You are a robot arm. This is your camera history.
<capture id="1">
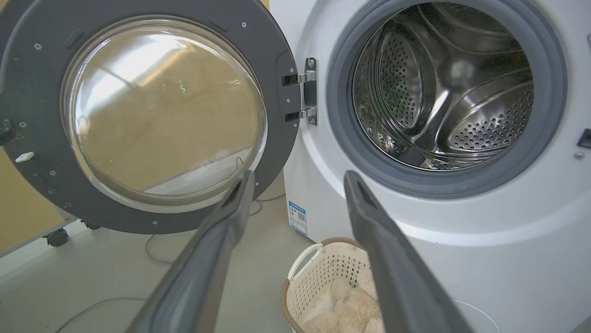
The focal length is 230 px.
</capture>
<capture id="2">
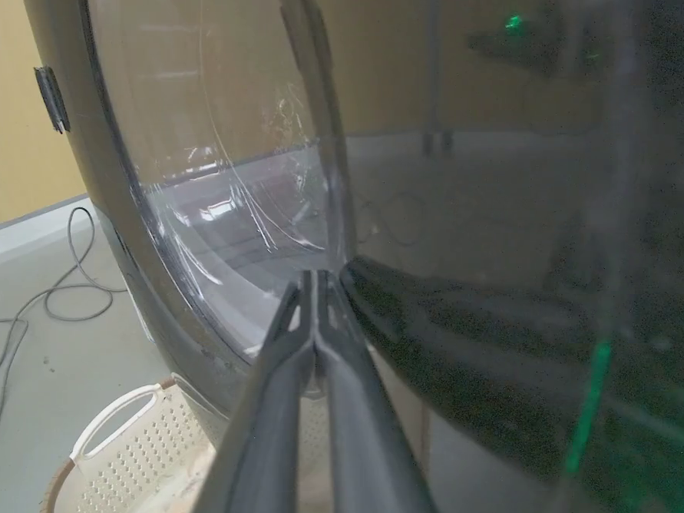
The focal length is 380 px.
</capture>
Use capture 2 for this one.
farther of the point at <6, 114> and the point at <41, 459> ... the point at <6, 114>
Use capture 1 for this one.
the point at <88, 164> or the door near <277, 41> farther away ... the door near <277, 41>
